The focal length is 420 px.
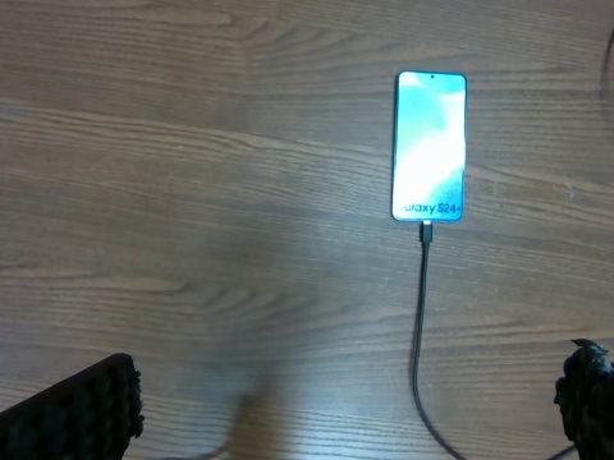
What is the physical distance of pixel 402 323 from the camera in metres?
0.44

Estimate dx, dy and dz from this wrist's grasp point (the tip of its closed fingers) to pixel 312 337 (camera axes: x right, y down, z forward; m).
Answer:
(0.000, 0.080, 0.345)

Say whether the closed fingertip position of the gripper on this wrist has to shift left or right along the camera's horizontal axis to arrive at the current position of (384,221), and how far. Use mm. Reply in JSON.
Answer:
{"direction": "right", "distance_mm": 77}

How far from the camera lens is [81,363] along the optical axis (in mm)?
443

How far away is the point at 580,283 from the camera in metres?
0.44

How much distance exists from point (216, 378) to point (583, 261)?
1.374 feet

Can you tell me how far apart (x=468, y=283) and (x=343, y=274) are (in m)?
0.14

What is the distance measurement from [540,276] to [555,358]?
0.305 feet

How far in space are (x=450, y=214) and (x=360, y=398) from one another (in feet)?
0.72

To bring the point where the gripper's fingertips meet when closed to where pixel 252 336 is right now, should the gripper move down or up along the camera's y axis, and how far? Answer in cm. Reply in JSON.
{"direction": "down", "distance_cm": 7.8}

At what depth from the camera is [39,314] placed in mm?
443

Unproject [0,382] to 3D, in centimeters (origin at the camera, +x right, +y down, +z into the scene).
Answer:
(-31.1, 15.6, 44.4)

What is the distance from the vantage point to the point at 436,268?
1.438 ft

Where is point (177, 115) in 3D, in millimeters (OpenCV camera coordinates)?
(-134, -119, 441)

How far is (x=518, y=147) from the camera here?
437mm

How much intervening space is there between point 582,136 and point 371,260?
0.27 meters

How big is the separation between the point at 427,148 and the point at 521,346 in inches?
9.44

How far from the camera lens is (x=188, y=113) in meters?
0.44

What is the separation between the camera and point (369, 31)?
0.44 meters

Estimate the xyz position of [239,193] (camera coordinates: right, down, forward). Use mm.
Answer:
(-69, -38, 440)

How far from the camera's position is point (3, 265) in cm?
44.4

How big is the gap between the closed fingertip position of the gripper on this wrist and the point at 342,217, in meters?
0.35
